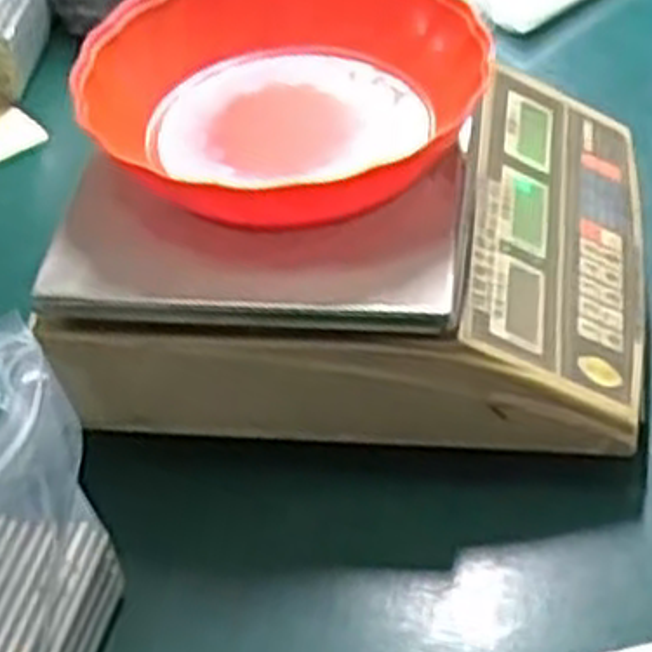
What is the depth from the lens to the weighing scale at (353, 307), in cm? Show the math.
Edges: (31, 288), (648, 319)
Real size across the view ≈ 34.9 cm
Size in pixels = sqrt((648 - 31)^2 + (319 - 288)^2) = 618 px
Focal length ≈ 1290 px
Depth = focal length * real size / size in pixels = 1290 * 34.9 / 618 = 72.8 cm
